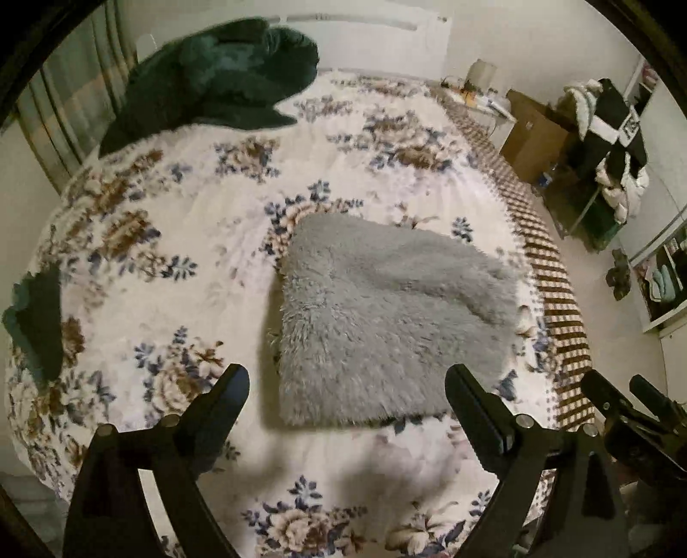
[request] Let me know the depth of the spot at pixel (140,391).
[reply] It's 299 mm away.
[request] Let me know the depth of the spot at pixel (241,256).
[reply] It's 416 mm away.
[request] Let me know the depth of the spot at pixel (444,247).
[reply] It's 297 mm away.
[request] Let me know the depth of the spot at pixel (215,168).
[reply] It's 513 mm away.
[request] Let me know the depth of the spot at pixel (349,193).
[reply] It's 505 mm away.
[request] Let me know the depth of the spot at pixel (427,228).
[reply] It's 475 mm away.
